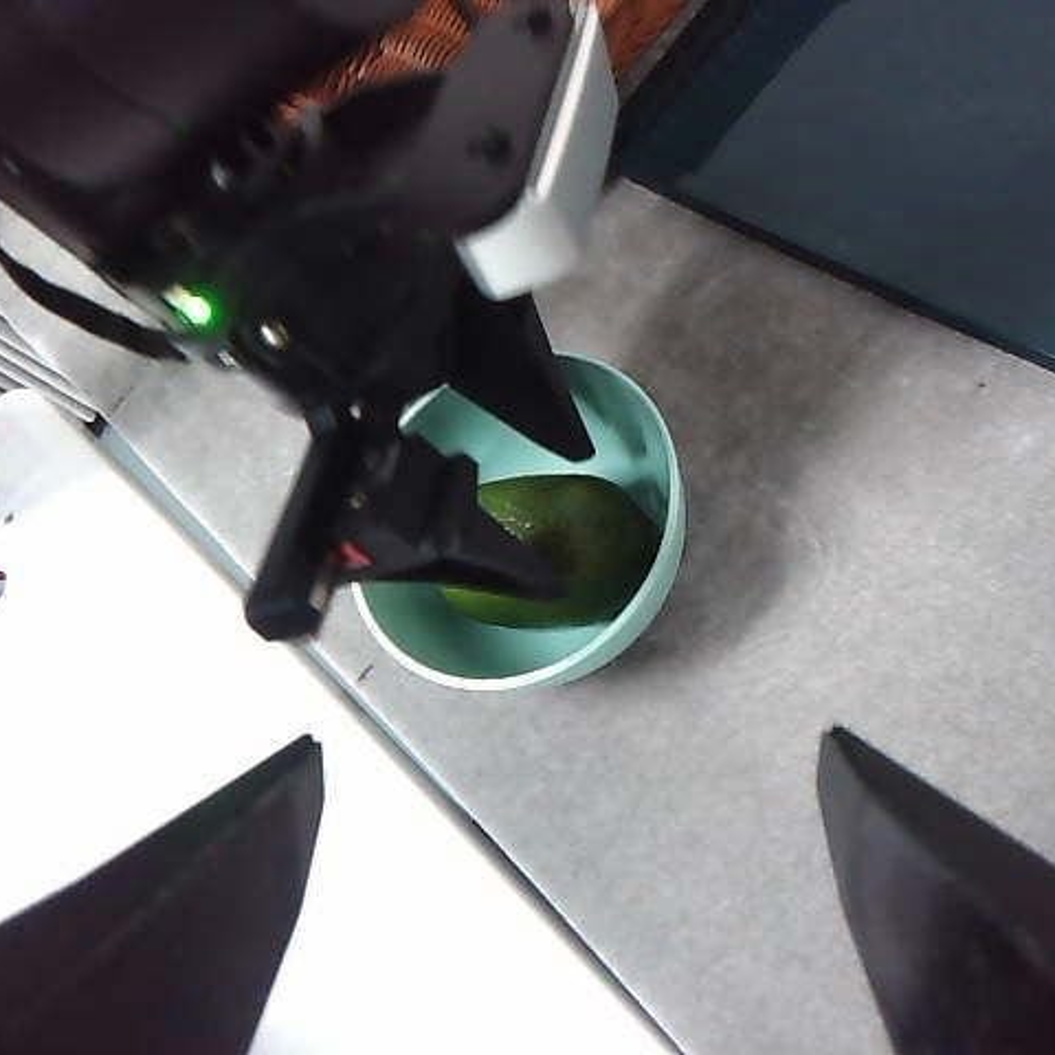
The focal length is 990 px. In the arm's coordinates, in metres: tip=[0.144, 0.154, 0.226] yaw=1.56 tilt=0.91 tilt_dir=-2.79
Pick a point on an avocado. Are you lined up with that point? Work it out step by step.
Avocado: pixel (552, 543)
Going straight down, the gripper lands at: (857, 909)
Offset right in the picture ≈ -0.074 m
Offset up in the picture ≈ 0.107 m
Picture right, in the arm's axes = (cos(yaw), sin(yaw)) = (cos(1.56), sin(1.56)) = (0.011, 1.000)
Picture up, in the arm's axes = (-sin(yaw), cos(yaw)) = (-1.000, 0.011)
Move = offset right × picture right + offset up × picture up = -0.074 × (0.011, 1.000) + 0.107 × (-1.000, 0.011) = (-0.108, -0.073) m
New position = tip + move = (0.144, 0.154) + (-0.108, -0.073) = (0.036, 0.081) m
Length of the move = √((-0.108)² + (-0.073)²) = 0.130 m
Lined up (within 0.02 m)? 0.130 ≥ 0.02, so no
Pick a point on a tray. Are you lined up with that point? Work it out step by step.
Tray: pixel (990, 176)
Going straight down, the gripper lands at: (857, 909)
Offset right in the picture ≈ 0.077 m
Offset up in the picture ≈ 0.242 m
Picture right, in the arm's axes = (cos(yaw), sin(yaw)) = (cos(1.56), sin(1.56)) = (0.011, 1.000)
Picture up, in the arm's axes = (-sin(yaw), cos(yaw)) = (-1.000, 0.011)
Move = offset right × picture right + offset up × picture up = 0.077 × (0.011, 1.000) + 0.242 × (-1.000, 0.011) = (-0.241, 0.080) m
New position = tip + move = (0.144, 0.154) + (-0.241, 0.080) = (-0.097, 0.234) m
Length of the move = √((-0.241)² + 0.080²) = 0.254 m
Lined up (within 0.02 m)? 0.254 ≥ 0.02, so no
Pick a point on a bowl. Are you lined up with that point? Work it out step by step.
Bowl: pixel (645, 473)
Going straight down, the gripper lands at: (857, 909)
Offset right in the picture ≈ -0.052 m
Offset up in the picture ≈ 0.142 m
Picture right, in the arm's axes = (cos(yaw), sin(yaw)) = (cos(1.56), sin(1.56)) = (0.011, 1.000)
Picture up, in the arm's axes = (-sin(yaw), cos(yaw)) = (-1.000, 0.011)
Move = offset right × picture right + offset up × picture up = -0.052 × (0.011, 1.000) + 0.142 × (-1.000, 0.011) = (-0.143, -0.050) m
New position = tip + move = (0.144, 0.154) + (-0.143, -0.050) = (0.001, 0.104) m
Length of the move = √((-0.143)² + (-0.050)²) = 0.151 m
Lined up (within 0.02 m)? 0.151 ≥ 0.02, so no
